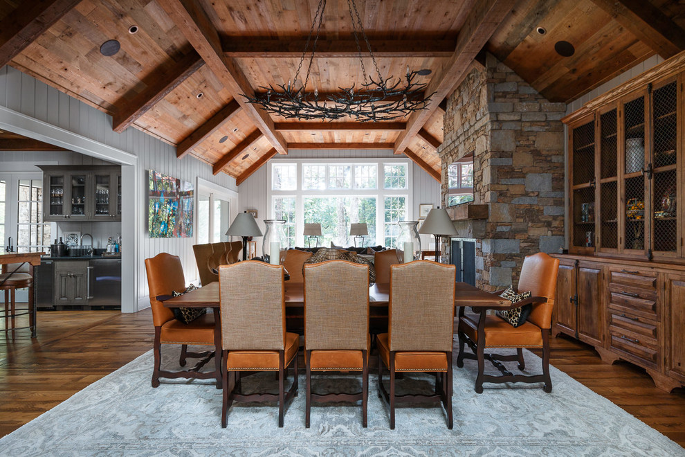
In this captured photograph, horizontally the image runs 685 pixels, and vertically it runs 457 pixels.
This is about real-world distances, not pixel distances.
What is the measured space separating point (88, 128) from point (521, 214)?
550 cm

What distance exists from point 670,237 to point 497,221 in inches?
67.5

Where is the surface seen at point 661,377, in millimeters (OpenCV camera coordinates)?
(2328, 1087, 2500)

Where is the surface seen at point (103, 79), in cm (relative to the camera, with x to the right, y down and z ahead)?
(-283, -176, 406)

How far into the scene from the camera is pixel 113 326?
431 cm

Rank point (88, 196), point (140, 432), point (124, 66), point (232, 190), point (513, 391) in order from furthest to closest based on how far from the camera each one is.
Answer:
point (232, 190), point (88, 196), point (124, 66), point (513, 391), point (140, 432)

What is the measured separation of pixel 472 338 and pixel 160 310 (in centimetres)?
234

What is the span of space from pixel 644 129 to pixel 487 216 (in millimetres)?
1735

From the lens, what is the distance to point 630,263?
279 centimetres

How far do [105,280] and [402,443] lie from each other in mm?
5174

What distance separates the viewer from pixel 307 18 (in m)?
3.81

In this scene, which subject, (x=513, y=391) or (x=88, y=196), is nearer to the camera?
(x=513, y=391)

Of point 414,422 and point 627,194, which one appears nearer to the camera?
point 414,422

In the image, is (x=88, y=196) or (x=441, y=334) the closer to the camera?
(x=441, y=334)

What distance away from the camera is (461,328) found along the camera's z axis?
285 centimetres

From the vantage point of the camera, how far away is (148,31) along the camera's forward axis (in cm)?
378

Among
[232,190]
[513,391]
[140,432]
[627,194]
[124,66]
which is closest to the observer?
[140,432]

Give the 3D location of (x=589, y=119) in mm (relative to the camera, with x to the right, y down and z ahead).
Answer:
(2574, -1137, 3578)

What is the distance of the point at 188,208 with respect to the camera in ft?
22.7

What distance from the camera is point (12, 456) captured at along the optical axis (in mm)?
1765

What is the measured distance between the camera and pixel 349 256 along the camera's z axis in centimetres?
305

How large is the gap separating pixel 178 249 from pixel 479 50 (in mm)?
5943

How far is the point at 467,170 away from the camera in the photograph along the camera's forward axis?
16.7 feet
